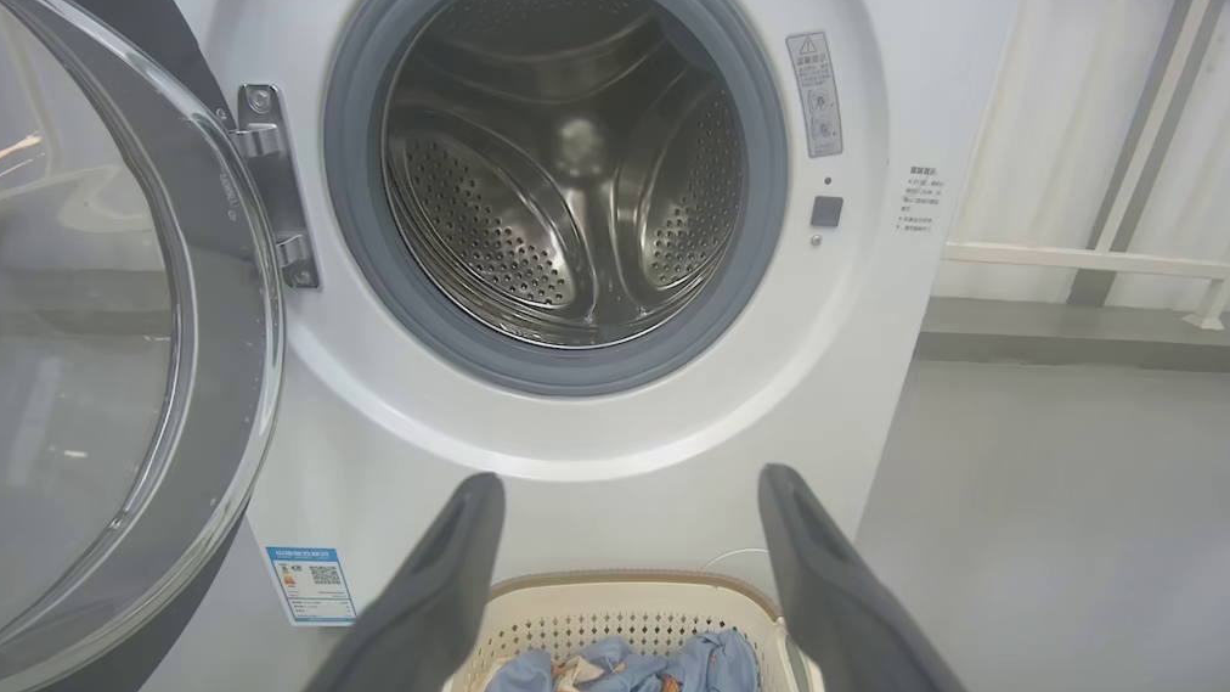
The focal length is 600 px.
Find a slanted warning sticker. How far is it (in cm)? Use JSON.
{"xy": [818, 93], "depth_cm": 41.0}
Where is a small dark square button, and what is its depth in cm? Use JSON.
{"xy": [825, 211], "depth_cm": 45.2}
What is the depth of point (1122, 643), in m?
0.693
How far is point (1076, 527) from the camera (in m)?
0.876
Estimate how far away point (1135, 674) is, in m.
0.659
